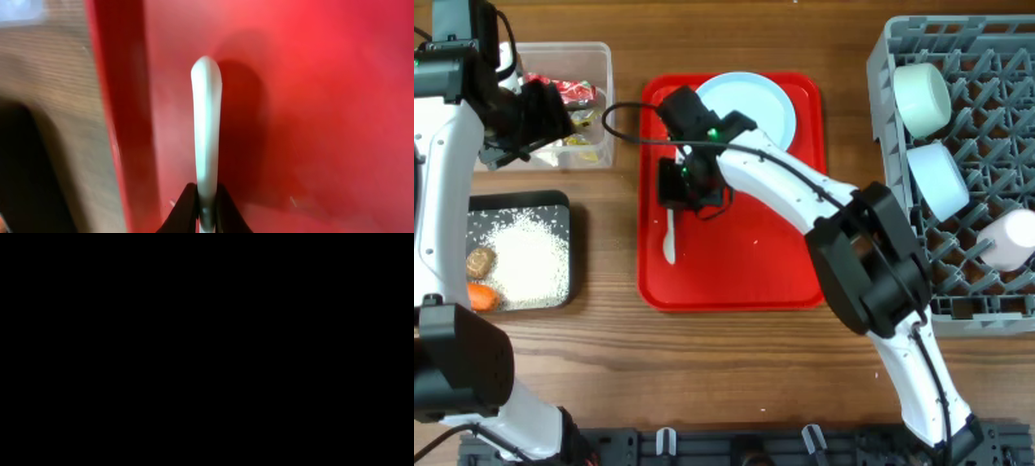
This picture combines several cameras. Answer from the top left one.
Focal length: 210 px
(1) Camera-to-spoon at (205, 130) range?
Solution: Approximately 7.1 cm.
(2) What is the distance between the camera and the point at (87, 73)?
Solution: 11.5 cm or so.
(3) Depth estimate for the point at (269, 74), please.
Solution: Its depth is about 7.1 cm.
